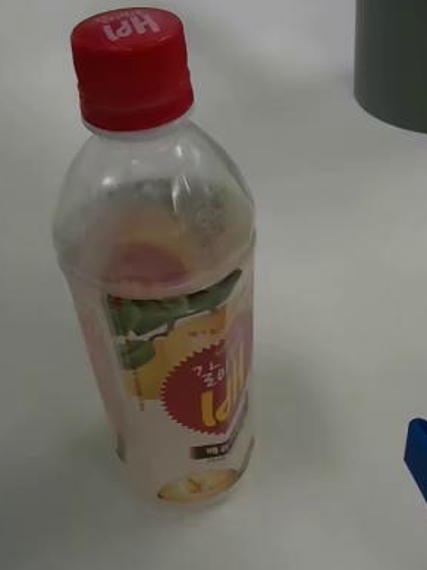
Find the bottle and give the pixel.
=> x=166, y=271
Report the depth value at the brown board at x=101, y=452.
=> I can't spot any brown board.
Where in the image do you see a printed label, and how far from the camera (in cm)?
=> x=195, y=388, 21.0 centimeters
